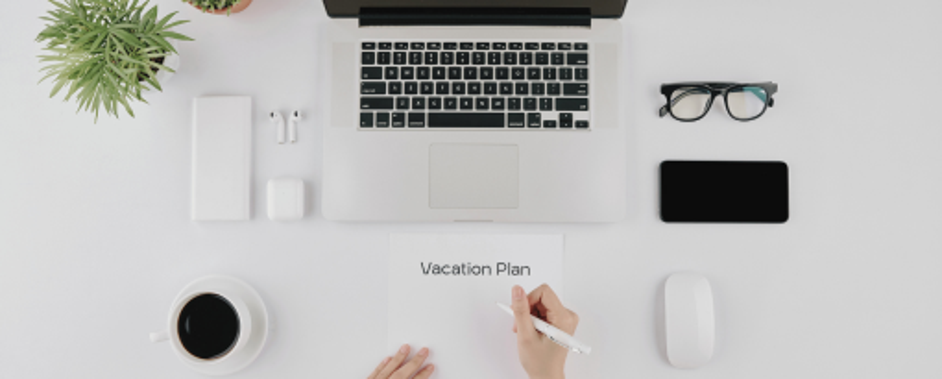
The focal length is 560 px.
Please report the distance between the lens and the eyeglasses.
Roughly 69.5 centimetres
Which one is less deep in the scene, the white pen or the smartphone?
The white pen
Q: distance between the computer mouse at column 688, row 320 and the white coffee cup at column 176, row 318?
Roughly 59.2 centimetres
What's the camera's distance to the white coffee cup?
Roughly 63.3 centimetres
